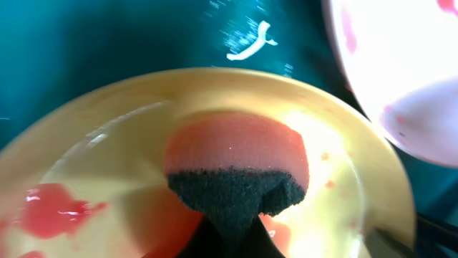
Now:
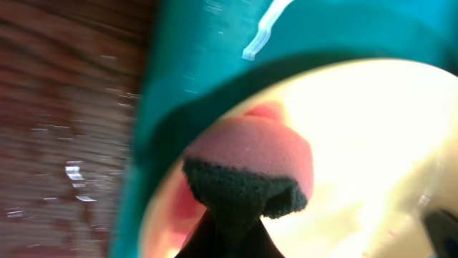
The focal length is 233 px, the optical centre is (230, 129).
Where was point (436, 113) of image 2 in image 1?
[319, 109]
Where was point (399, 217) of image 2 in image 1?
[348, 241]
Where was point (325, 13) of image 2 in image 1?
[114, 33]
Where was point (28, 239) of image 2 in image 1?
out of view
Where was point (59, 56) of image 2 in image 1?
out of view
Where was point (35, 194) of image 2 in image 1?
out of view
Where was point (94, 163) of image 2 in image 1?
out of view
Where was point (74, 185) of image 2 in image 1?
out of view
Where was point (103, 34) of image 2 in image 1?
out of view
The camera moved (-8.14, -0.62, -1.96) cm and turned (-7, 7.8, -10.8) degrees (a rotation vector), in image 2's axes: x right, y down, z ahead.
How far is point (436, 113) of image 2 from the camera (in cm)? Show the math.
Same point in image 1: (319, 109)
Lens distortion: small
Corrected for the turn = (319, 109) rotated by (7, -7.8, 10.8) degrees = (290, 95)
Parallax in x = 290 - 436 = -146 px
Pixels from centre = 290 - 230 = 60 px
Depth = (focal length · move right - pixels from centre · move ahead) / parallax = (233 · (-8.14) - 60 · (-1.96)) / (-146) = (-1896.62 - (-117.6)) / (-146) = -1779.02 / (-146) = 12.2 cm
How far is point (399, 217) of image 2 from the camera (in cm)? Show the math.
Same point in image 1: (348, 241)
Lens distortion: small
Corrected for the turn = (348, 241) rotated by (7, -7.8, 10.8) degrees = (288, 218)
Parallax in x = 288 - 399 = -111 px
Pixels from centre = 288 - 230 = 58 px
Depth = (focal length · move right - pixels from centre · move ahead) / parallax = (233 · (-8.14) - 58 · (-1.96)) / (-111) = (-1896.62 - (-113.68)) / (-111) = -1782.94 / (-111) = 16.1 cm
